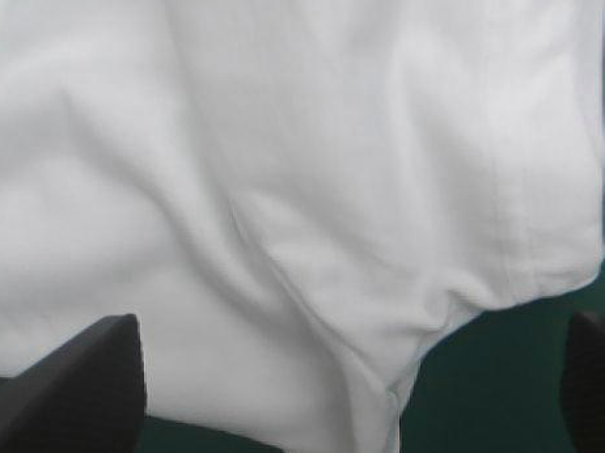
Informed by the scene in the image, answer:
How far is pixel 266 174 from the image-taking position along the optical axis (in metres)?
0.16

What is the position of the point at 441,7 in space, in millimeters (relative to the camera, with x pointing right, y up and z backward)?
(34, 53, -152)

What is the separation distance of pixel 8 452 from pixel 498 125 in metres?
0.12

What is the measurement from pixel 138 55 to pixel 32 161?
4.2 centimetres

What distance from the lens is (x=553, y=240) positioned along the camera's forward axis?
0.15 metres

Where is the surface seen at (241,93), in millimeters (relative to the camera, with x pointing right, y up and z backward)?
(-15, 34, -164)

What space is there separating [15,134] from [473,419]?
0.15 m

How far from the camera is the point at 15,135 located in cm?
18.1

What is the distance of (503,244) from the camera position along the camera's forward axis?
0.508 feet

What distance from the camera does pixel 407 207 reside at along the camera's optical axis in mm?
159

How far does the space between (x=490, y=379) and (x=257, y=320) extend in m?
0.07

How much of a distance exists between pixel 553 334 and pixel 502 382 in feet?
0.06

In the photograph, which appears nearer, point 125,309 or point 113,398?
point 113,398

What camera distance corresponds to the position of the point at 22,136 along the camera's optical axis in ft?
0.59

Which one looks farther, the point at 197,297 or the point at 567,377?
the point at 197,297

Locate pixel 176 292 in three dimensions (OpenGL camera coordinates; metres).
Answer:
(-0.034, -0.018, -0.181)

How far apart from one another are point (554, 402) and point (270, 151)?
10.0cm

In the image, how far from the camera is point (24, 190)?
0.600 feet

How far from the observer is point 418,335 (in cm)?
16.1

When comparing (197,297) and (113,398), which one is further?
(197,297)

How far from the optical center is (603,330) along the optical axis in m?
0.11
